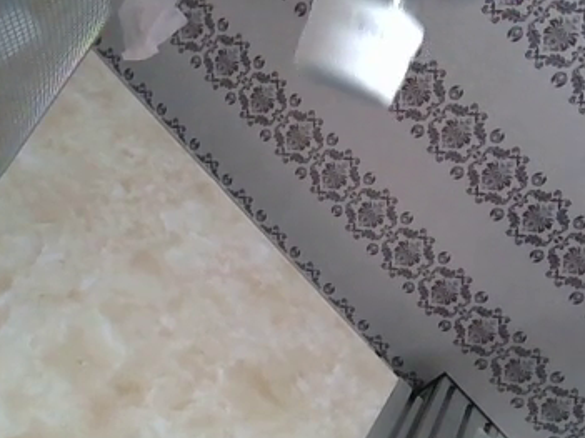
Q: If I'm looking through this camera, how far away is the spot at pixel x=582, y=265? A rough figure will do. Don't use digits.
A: sixty-five centimetres
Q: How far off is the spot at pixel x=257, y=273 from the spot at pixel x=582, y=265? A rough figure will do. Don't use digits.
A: thirty-three centimetres
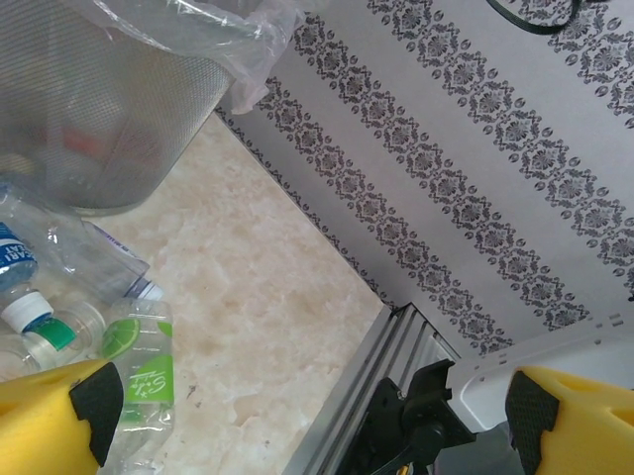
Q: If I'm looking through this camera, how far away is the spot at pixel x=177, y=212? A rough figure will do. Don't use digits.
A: fifty-three centimetres
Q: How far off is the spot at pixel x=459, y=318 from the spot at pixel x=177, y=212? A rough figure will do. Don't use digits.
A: fifty-four centimetres
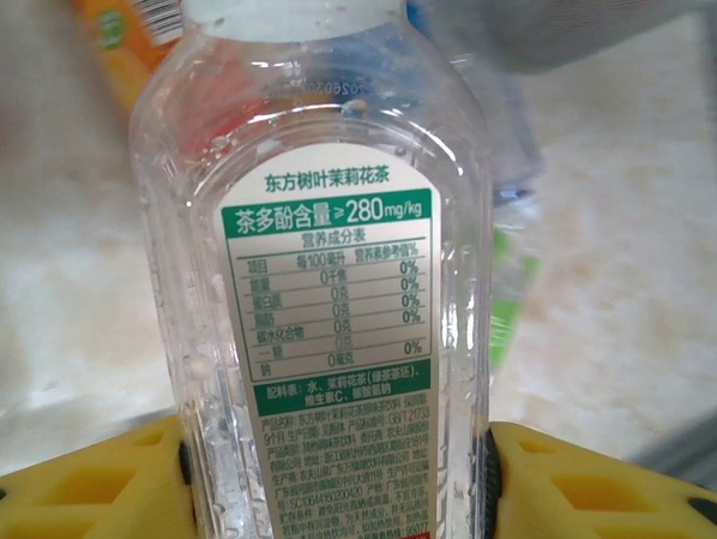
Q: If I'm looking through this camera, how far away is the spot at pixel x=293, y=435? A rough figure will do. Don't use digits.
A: seven centimetres
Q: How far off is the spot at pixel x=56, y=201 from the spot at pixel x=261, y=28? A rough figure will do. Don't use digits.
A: twenty centimetres
